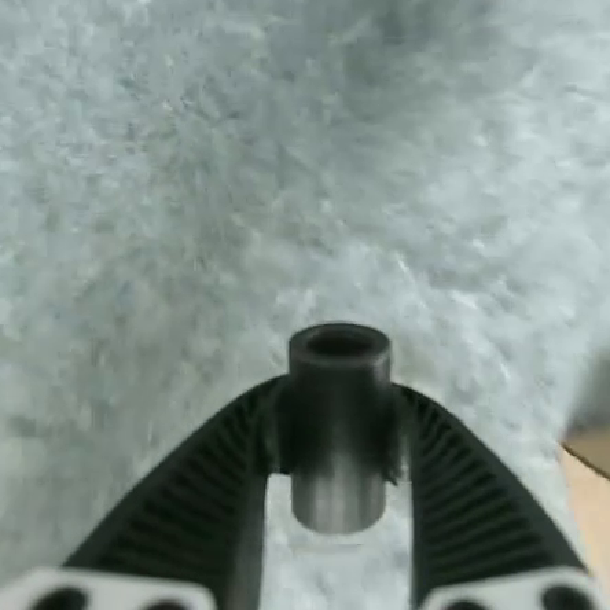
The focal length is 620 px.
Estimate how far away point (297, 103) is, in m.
0.221
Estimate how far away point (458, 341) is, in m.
0.244
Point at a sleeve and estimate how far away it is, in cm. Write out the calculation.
Position in the image: (340, 433)
Edges: (271, 429), (404, 429)
Size in the image = 404 − 271 = 133 px
Physical size ≈ 2.5 cm
Depth = focal length × physical size ÷ size in the image = 620 × 2.5 ÷ 133 = 11.7 cm
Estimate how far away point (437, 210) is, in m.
0.237
